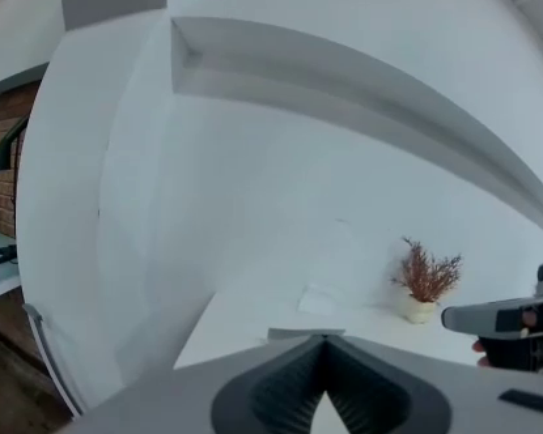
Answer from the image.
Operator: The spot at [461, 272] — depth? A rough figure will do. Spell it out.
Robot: fifty-seven centimetres
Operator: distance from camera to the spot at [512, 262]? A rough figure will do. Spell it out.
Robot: fifty-seven centimetres
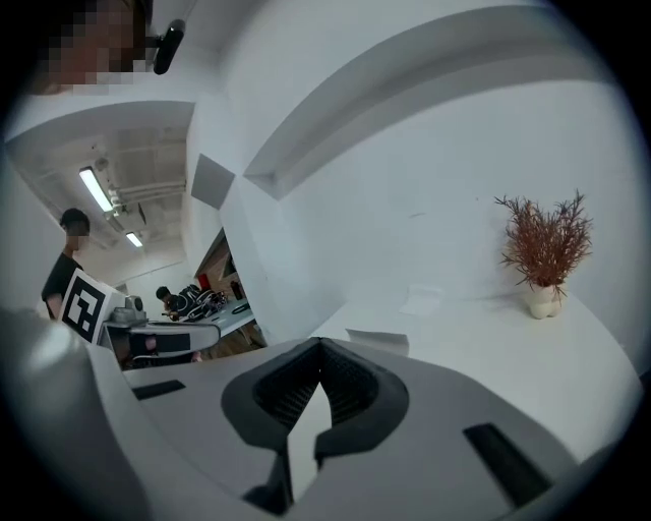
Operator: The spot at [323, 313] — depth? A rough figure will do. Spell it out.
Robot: seventy-eight centimetres
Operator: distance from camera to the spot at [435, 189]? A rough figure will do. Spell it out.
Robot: thirty-five centimetres
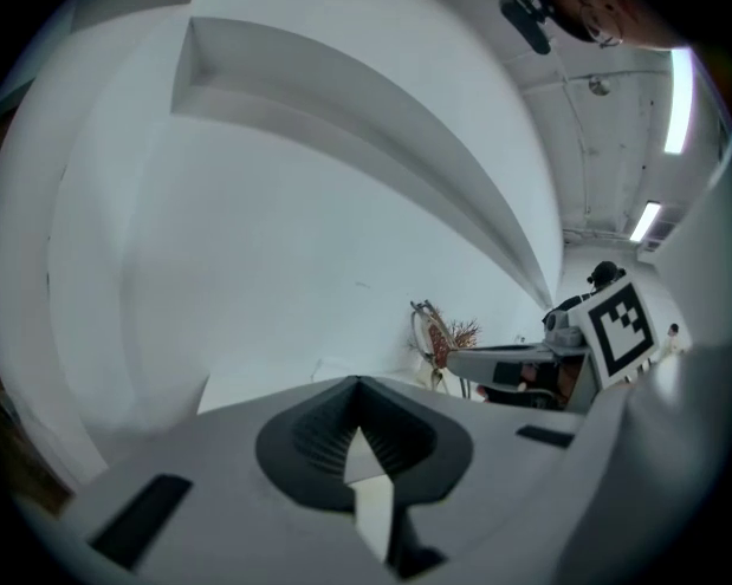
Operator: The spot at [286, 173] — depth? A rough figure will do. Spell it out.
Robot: thirty-three centimetres
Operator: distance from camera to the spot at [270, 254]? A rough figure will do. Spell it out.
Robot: thirty-five centimetres
